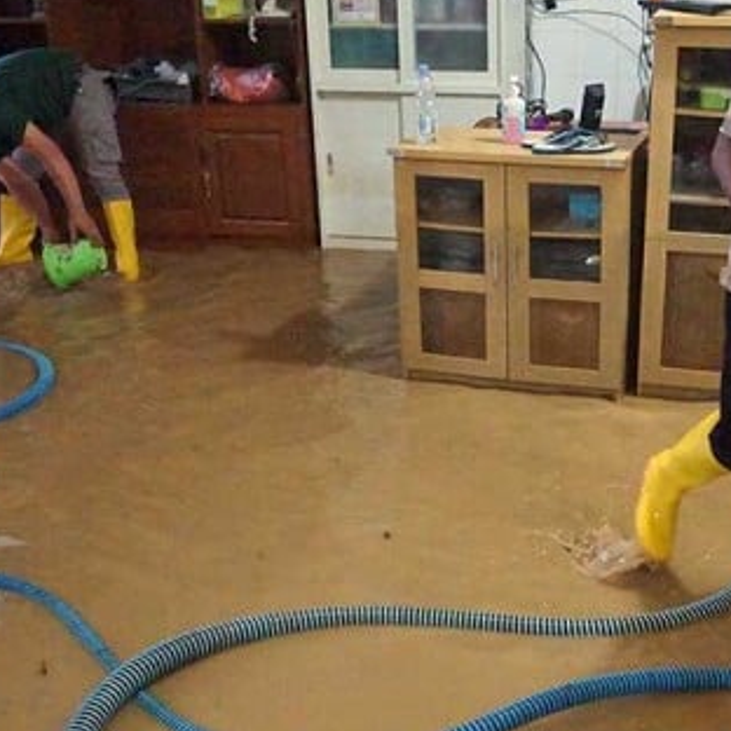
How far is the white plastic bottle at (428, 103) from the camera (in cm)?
366.6
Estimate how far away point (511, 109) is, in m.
3.562
